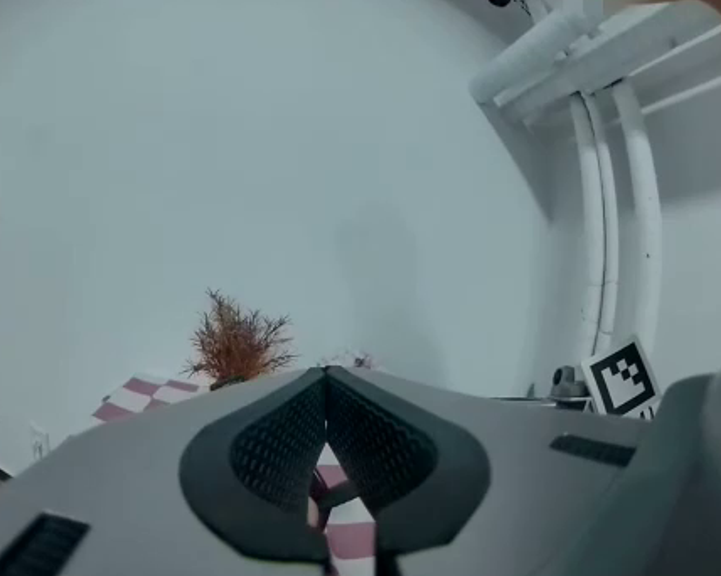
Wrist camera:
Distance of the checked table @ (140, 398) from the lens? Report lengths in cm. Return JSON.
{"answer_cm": 43.8}

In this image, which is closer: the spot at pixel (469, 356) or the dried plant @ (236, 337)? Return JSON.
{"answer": "dried plant @ (236, 337)"}

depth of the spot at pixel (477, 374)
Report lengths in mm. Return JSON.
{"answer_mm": 936}

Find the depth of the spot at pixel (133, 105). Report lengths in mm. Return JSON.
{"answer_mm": 421}

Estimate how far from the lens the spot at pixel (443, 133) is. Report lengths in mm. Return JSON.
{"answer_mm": 816}

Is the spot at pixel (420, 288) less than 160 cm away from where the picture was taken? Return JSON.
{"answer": true}

